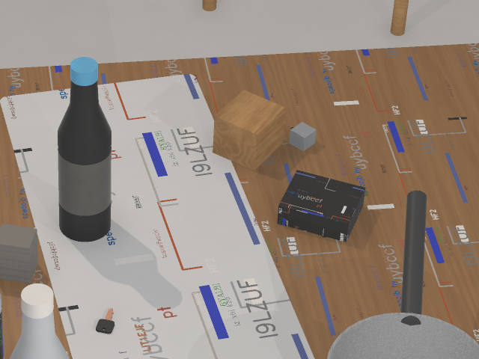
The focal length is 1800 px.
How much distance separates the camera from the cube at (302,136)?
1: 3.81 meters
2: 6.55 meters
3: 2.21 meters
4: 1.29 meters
3: 2.21 meters

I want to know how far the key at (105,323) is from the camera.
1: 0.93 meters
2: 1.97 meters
2: 1.97 meters

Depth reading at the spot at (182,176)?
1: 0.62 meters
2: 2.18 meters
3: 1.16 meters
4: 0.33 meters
2: 2.18 meters

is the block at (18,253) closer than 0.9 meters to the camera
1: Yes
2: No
2: No

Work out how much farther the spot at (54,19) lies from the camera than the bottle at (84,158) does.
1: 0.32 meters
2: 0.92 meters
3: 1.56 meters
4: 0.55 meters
3: 1.56 meters

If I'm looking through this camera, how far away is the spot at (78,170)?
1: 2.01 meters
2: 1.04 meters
1: 2.01 meters

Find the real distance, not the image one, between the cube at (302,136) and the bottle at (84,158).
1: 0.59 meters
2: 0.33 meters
2: 0.33 meters

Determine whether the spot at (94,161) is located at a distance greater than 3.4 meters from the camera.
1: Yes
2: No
2: No

